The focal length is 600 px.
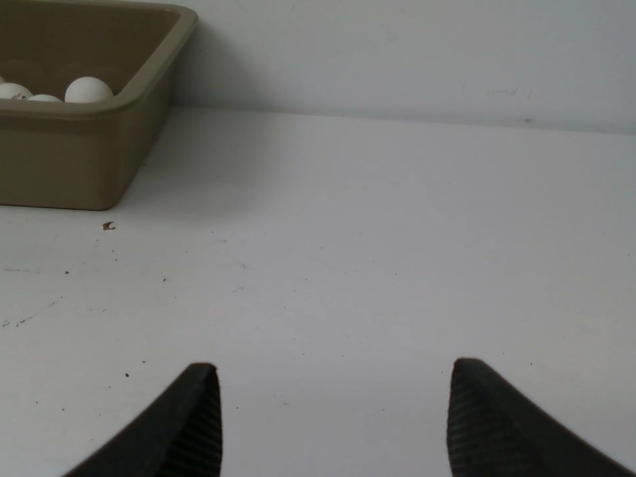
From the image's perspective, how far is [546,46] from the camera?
543 mm

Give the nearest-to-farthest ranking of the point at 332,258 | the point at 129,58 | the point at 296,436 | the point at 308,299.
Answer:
the point at 296,436
the point at 308,299
the point at 332,258
the point at 129,58

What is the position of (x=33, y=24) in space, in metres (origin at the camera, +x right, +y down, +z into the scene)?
(-0.245, -0.185, 0.523)

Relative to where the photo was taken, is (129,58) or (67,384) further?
(129,58)

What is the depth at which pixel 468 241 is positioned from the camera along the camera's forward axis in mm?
425

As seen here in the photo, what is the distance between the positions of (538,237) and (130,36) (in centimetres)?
37.5

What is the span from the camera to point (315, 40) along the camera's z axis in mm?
548

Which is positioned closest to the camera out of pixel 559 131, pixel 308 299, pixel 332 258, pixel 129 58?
pixel 308 299

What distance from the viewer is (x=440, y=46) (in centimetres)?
54.6

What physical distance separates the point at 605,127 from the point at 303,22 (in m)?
0.31

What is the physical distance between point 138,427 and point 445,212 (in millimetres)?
390

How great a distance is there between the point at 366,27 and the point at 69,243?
316mm

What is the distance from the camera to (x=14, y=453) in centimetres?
26.9

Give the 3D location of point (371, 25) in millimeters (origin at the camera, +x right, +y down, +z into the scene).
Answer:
(48, -189, 538)

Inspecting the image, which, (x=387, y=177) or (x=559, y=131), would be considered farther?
(x=559, y=131)

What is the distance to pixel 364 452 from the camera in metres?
0.28

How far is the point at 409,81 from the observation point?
1.861ft

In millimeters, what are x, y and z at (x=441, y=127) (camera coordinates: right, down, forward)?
(119, -107, 580)

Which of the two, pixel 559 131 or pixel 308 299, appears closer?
pixel 308 299

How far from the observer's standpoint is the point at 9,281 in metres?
0.36

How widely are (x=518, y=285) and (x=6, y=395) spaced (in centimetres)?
30.1

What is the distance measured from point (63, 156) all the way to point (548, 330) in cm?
31.7

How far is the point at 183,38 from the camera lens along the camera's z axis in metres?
0.47
